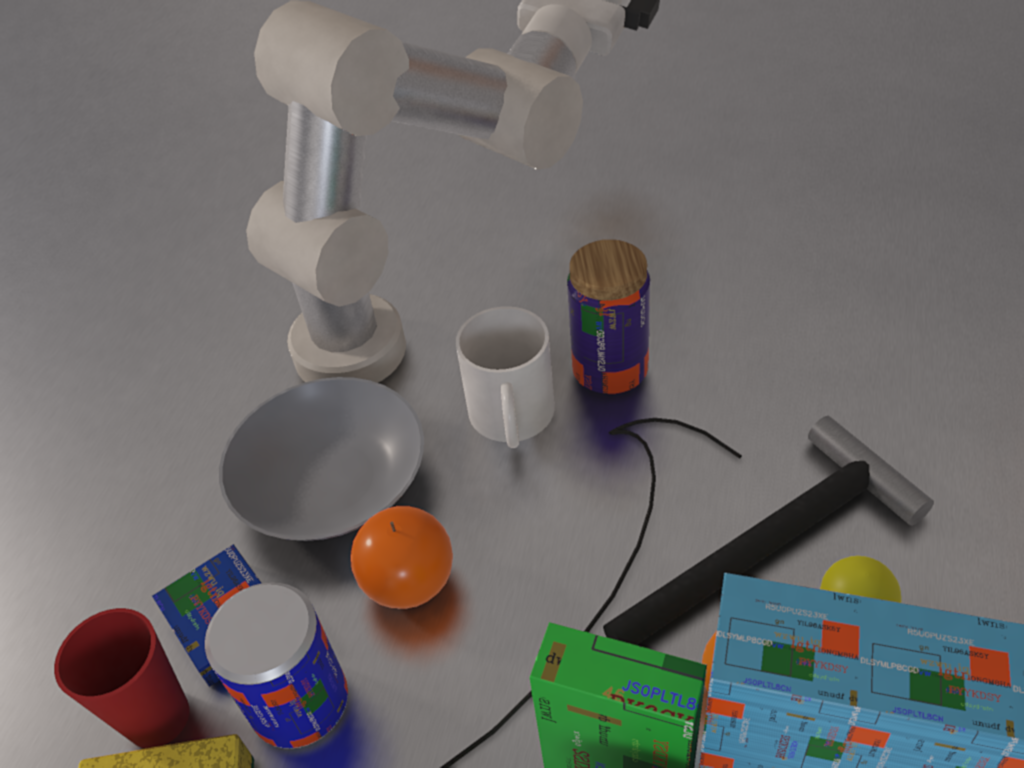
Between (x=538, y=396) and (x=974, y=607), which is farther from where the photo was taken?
(x=538, y=396)

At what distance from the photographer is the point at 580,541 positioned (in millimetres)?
806

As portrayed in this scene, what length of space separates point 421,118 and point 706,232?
1.204 feet

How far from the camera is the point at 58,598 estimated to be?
2.667 ft

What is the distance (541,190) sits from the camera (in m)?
1.131

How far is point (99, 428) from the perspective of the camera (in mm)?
939

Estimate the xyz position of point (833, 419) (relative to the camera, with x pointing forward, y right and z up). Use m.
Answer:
(0.839, 0.273, -0.030)

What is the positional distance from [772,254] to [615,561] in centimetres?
40.6

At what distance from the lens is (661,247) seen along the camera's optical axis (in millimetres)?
1045

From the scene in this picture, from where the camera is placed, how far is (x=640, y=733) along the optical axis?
57.1 cm

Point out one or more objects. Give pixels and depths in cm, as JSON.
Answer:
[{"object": "hammer", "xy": [778, 530], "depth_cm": 76.9}, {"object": "jar", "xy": [609, 315], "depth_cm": 83.2}]

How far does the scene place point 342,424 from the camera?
0.902 m

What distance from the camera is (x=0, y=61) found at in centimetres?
145.9

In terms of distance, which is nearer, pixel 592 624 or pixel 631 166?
pixel 592 624

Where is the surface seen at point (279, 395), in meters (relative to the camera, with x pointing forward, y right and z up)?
(0.892, -0.210, -0.010)

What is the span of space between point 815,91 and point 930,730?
0.933 metres

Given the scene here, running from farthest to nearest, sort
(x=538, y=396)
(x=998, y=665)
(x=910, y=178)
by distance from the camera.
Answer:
(x=910, y=178) > (x=538, y=396) > (x=998, y=665)

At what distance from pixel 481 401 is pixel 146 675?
0.343m
